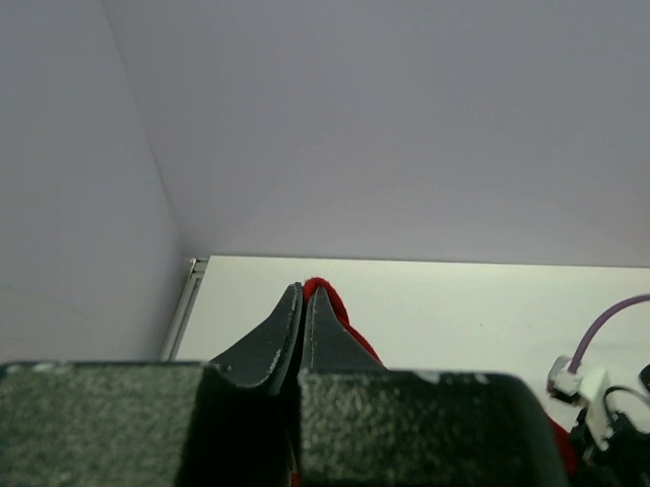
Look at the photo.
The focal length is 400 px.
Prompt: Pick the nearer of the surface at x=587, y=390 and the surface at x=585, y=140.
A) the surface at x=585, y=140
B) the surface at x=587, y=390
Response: B)

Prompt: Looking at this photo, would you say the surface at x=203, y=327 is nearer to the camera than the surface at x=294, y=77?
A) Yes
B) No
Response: B)

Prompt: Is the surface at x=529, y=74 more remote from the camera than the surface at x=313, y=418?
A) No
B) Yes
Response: B)

